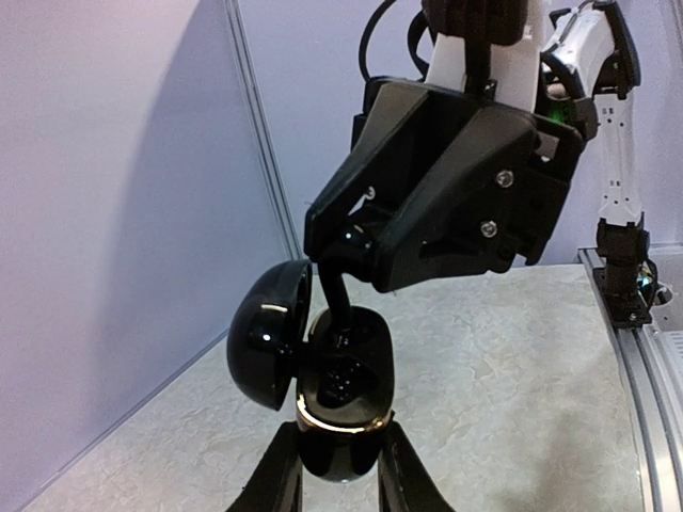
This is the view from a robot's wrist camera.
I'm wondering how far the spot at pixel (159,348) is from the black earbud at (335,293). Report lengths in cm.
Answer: 64.3
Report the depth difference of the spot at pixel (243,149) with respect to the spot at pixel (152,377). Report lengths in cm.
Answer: 27.5
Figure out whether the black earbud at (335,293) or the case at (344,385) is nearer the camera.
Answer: case
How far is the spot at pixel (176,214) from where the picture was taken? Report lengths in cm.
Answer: 68.1
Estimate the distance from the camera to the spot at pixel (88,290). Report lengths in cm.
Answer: 50.0
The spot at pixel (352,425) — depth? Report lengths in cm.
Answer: 7.1
